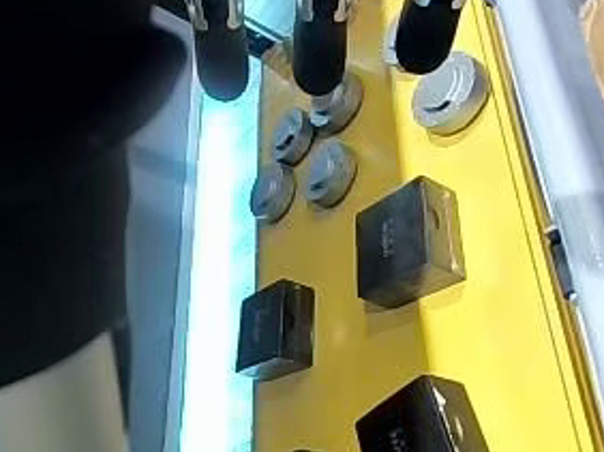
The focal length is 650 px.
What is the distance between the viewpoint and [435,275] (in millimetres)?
626

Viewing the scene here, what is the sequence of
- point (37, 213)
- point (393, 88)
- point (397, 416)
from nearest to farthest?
point (37, 213), point (397, 416), point (393, 88)

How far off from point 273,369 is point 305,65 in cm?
66.3

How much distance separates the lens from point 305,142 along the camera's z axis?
92.0cm

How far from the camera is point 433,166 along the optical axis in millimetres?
692

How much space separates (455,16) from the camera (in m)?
0.150

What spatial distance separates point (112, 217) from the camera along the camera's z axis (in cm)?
7.2

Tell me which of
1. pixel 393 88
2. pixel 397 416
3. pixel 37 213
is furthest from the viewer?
pixel 393 88

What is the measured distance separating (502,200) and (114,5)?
587 millimetres

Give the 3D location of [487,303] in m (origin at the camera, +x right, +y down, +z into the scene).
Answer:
(0.165, 0.068, 0.587)

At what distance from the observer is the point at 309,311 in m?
0.799

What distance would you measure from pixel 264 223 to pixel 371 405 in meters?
0.361

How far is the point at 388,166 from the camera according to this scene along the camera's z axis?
756mm

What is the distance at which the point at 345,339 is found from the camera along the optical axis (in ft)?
2.389

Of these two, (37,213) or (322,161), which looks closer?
(37,213)

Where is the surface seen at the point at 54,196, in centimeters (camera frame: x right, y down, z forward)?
(-2.5, -0.3, 6.3)

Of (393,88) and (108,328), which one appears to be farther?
(393,88)

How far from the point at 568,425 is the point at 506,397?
0.053 meters

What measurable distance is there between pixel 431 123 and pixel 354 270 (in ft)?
0.622

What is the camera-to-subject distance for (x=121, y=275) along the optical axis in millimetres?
72

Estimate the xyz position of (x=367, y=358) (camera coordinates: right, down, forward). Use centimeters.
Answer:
(6.8, 13.8, 68.9)

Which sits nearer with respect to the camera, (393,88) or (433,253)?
(433,253)
